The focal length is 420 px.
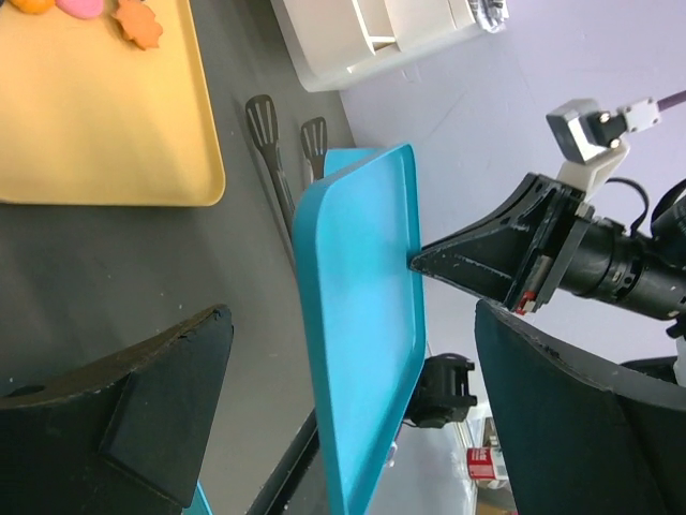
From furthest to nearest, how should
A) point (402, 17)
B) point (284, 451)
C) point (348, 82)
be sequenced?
point (348, 82)
point (402, 17)
point (284, 451)

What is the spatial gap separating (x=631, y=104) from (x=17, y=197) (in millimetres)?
390

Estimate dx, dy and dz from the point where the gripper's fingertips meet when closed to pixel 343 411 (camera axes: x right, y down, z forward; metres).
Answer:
(-0.003, 0.057, 0.060)

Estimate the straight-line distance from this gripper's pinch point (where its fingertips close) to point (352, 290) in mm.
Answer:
76

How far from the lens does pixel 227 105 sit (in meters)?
0.454

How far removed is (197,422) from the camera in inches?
4.61

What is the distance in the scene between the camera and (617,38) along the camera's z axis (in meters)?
0.617

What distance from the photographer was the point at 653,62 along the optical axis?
613 mm

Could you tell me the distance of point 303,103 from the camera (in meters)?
0.616

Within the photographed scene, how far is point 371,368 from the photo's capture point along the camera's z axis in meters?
0.256

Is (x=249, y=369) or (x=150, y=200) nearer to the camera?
(x=150, y=200)

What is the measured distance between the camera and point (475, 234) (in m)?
0.319

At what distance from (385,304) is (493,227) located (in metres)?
0.104

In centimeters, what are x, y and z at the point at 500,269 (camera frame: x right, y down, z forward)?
(11.6, 0.9, 32.0)

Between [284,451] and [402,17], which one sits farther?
[402,17]

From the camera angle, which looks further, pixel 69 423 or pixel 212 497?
pixel 212 497

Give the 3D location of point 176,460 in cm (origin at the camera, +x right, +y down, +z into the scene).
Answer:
(-4.3, 5.0, 10.3)

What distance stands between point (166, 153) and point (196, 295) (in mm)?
126

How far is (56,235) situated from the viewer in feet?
0.883

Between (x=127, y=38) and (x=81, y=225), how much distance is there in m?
0.165

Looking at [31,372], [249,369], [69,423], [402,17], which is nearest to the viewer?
[69,423]

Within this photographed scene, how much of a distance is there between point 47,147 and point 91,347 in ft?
0.441

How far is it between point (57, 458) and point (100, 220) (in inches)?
10.88

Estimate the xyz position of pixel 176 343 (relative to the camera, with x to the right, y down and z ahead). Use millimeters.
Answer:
(-43, 21, 104)

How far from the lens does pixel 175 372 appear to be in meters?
0.103

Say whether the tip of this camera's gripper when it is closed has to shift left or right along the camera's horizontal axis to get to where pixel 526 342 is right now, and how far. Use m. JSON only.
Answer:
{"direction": "right", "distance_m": 0.043}

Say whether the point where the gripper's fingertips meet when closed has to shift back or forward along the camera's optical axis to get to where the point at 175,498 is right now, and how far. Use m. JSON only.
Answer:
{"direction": "back", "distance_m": 0.047}
